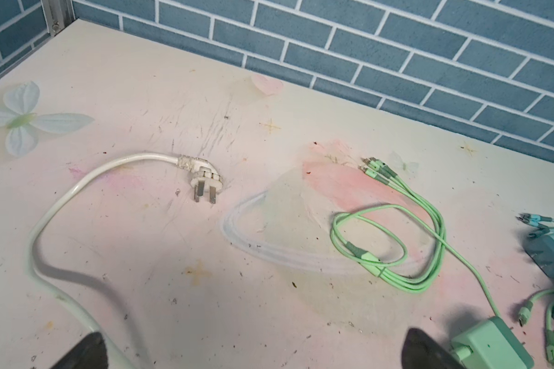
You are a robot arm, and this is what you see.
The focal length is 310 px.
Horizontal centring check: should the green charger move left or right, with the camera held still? left
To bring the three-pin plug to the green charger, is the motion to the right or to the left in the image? right
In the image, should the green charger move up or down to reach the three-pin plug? up
